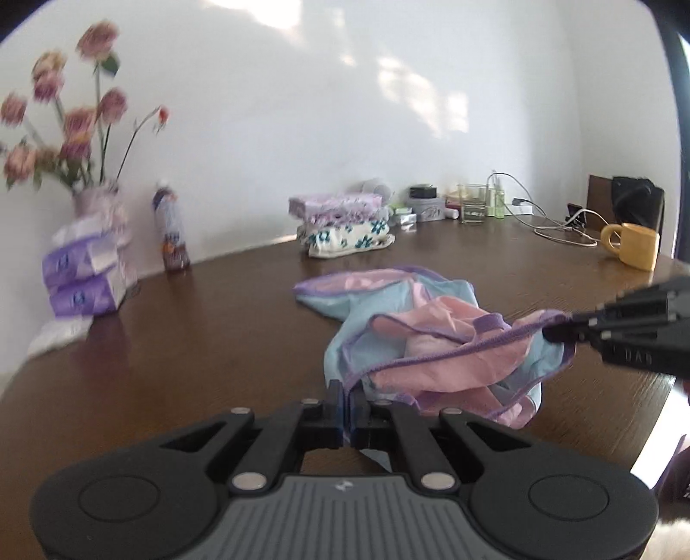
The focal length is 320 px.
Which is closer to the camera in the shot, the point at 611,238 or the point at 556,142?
the point at 611,238

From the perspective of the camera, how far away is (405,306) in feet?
1.04

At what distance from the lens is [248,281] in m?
0.53

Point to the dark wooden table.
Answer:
(194,328)

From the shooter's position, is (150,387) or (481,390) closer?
(481,390)

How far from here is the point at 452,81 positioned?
2.638 ft

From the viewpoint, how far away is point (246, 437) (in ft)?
0.27

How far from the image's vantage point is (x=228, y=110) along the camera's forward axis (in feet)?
2.04

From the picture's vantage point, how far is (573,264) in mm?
479

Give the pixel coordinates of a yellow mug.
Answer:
(632, 246)

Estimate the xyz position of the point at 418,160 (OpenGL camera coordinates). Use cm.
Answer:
(22.3, 45.6, -87.1)

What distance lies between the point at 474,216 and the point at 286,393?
2.506 ft

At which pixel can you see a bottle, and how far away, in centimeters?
(173, 233), 62.5 centimeters

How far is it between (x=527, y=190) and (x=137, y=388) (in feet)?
4.53

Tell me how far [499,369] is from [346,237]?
0.47 meters

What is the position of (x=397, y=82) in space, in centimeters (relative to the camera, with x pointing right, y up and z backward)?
(15.5, 66.9, -74.9)

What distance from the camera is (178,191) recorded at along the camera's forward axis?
651 mm

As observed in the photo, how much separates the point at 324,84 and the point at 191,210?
47.1 cm

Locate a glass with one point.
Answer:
(472,209)

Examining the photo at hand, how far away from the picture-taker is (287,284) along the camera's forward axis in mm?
493

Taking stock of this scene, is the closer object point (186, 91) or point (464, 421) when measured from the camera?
point (464, 421)
